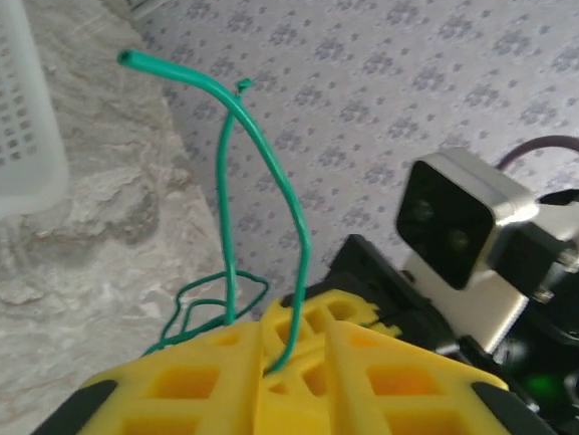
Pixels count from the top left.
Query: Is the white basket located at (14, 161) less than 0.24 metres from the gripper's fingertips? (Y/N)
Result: N
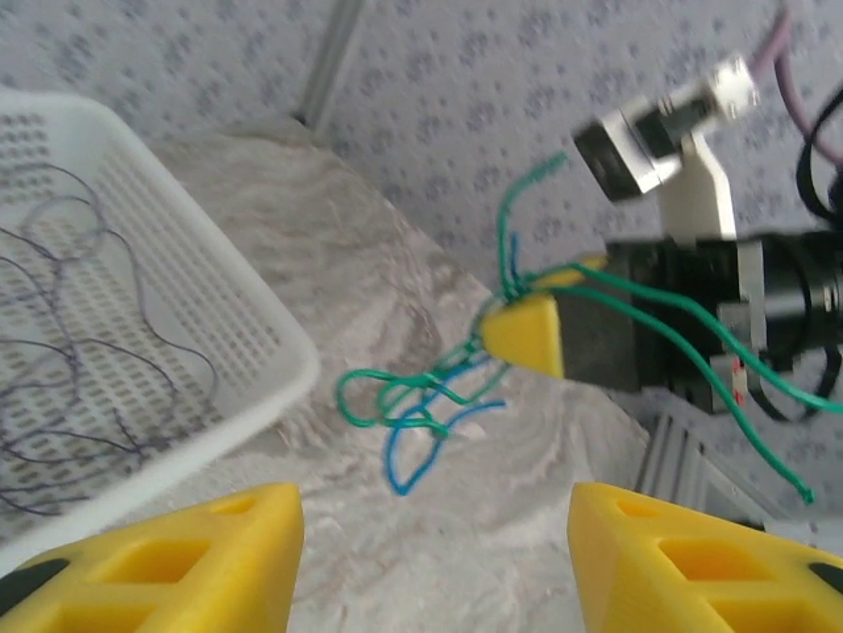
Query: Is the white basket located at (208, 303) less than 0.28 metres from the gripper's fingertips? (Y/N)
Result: N
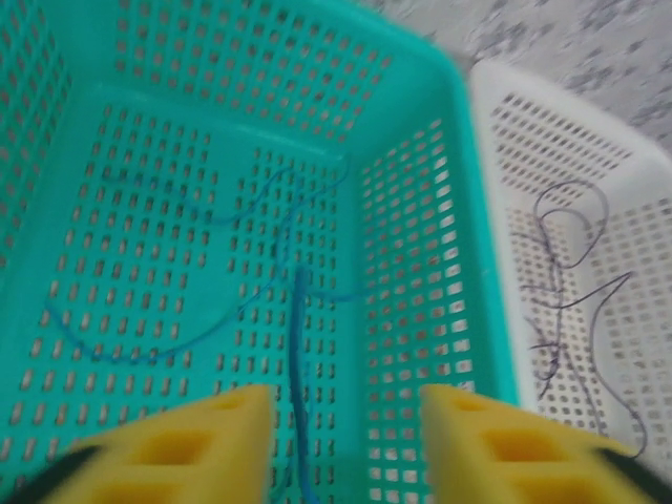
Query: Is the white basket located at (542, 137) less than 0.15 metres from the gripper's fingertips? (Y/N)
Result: N
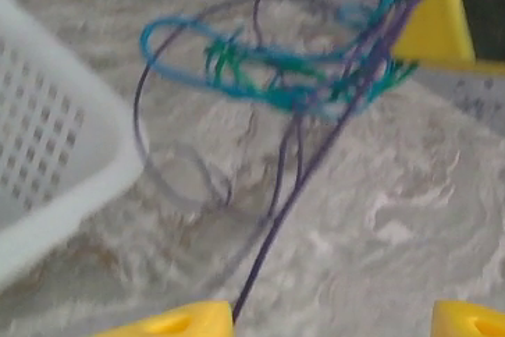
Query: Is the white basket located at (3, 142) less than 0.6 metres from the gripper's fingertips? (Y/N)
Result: Y
